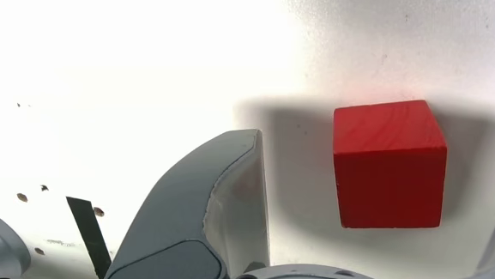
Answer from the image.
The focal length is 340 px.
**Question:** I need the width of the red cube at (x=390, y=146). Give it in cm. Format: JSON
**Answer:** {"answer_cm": 3.9}

